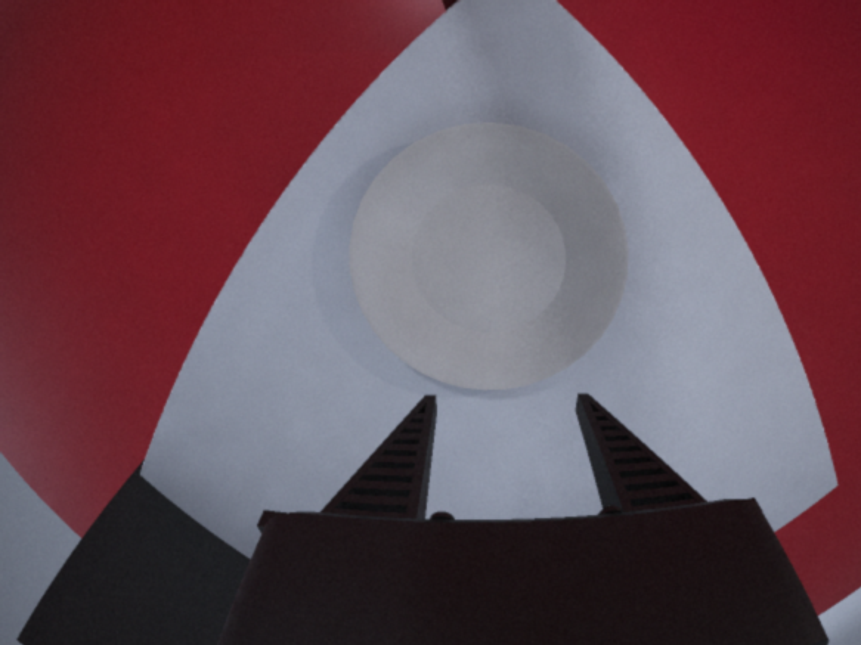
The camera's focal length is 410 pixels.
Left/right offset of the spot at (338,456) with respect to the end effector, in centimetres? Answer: Left by 15.4cm
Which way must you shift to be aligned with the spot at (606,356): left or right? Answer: Right
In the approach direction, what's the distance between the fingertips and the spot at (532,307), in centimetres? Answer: 18.3cm
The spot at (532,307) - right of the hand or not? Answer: Yes
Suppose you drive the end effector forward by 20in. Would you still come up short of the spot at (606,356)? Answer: No
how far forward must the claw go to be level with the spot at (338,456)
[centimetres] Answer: 19.5cm
